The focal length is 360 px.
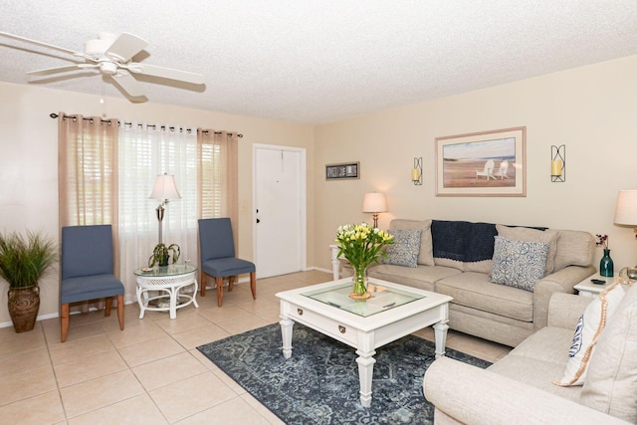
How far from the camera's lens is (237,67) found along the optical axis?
3186 millimetres

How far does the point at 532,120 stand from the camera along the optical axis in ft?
11.9

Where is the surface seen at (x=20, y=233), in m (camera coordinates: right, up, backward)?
(-3.07, -0.21, -3.72)

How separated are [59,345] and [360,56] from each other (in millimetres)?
3574

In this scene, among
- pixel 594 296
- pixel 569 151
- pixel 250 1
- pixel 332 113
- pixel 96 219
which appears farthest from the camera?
pixel 332 113

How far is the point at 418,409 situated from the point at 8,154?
14.3 feet

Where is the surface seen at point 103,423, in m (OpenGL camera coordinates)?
(-1.24, -1.22, -2.09)

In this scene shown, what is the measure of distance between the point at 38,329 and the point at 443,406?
390 cm

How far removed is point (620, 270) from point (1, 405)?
4.71 metres

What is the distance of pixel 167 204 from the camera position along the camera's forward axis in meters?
4.59

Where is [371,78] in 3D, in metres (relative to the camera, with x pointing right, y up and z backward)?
(0.52, 1.31, -3.52)

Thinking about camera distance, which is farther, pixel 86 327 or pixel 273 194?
pixel 273 194

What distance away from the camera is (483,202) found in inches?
159

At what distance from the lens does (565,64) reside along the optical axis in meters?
3.21

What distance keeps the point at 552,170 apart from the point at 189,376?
3.65 metres

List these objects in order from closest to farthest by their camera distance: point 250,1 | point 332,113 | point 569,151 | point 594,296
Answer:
point 250,1 < point 594,296 < point 569,151 < point 332,113

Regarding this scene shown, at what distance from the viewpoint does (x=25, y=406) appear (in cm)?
226

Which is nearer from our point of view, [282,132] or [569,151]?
[569,151]

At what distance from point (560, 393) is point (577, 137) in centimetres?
272

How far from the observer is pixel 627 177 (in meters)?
3.11

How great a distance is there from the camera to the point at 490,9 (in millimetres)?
2234

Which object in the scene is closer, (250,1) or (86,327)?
(250,1)

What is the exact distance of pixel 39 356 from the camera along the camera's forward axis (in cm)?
294
